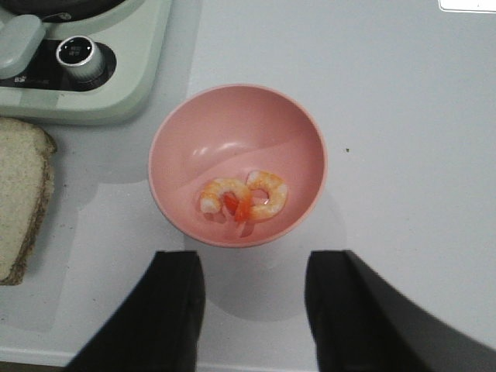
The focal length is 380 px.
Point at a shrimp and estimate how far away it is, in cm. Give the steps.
Pixel: (260, 180)
Edges: (266, 171), (270, 217)
Span in pixels = √((270 − 266)² + (217 − 171)²) = 46 px
Physical span ≈ 4.1 cm
Distance = focal length × physical span / span in pixels = 380 × 4.1 / 46 = 33.9 cm
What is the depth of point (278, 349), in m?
0.292
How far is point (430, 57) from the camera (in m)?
0.389
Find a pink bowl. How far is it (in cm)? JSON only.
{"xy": [231, 131], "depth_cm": 33.8}
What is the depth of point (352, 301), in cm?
8.9
